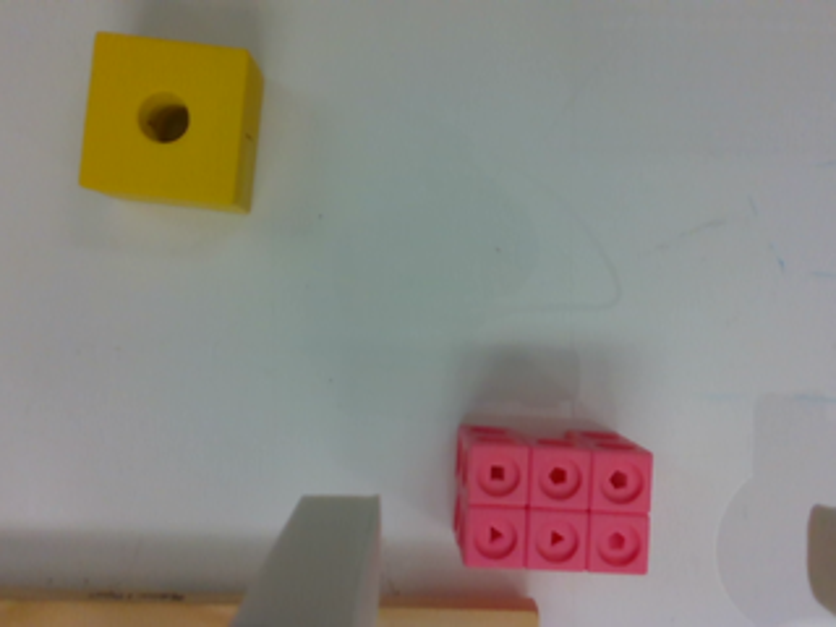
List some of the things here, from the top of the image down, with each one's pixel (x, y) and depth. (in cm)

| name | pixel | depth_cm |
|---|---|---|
| yellow cube block | [165, 121] | 27.6 |
| pink linking cube block | [492, 463] | 25.6 |
| pink linking cube block | [560, 468] | 25.7 |
| pink linking cube block | [620, 471] | 25.7 |
| pink linking cube block | [489, 536] | 25.7 |
| pink linking cube block | [557, 539] | 25.7 |
| pink linking cube block | [617, 542] | 25.9 |

